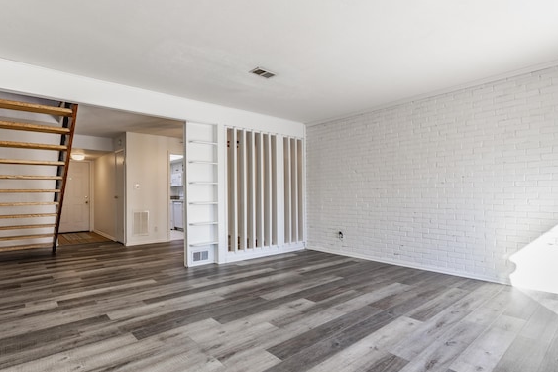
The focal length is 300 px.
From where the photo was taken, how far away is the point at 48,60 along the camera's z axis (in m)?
3.36

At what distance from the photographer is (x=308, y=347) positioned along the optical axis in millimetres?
2215

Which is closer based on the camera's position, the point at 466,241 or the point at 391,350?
the point at 391,350

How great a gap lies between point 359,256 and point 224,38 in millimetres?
4158

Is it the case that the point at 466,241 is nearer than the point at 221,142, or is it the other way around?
the point at 466,241

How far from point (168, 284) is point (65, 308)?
3.57ft

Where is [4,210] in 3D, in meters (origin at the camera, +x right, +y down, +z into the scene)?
(-5.43, 0.50, 6.09)

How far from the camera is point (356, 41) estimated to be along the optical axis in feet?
9.74

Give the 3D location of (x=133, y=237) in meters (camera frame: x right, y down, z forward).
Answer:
(-3.36, 1.20, 7.04)

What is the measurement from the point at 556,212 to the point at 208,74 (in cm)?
440

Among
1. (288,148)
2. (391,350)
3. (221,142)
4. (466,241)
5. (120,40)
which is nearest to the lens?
(391,350)

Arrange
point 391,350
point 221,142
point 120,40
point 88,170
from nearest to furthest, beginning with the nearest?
point 391,350 < point 120,40 < point 221,142 < point 88,170

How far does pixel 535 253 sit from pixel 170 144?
7392mm

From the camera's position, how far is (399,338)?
2339 mm

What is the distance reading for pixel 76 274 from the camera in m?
4.38

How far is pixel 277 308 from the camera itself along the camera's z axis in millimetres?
3010

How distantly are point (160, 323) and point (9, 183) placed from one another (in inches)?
227

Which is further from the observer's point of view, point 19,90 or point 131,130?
point 131,130

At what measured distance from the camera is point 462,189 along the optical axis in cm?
418

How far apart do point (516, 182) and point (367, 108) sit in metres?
2.47

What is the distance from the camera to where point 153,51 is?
10.4ft

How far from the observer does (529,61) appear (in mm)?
3455

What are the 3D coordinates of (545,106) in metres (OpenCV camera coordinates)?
(3.15, -0.93, 3.55)
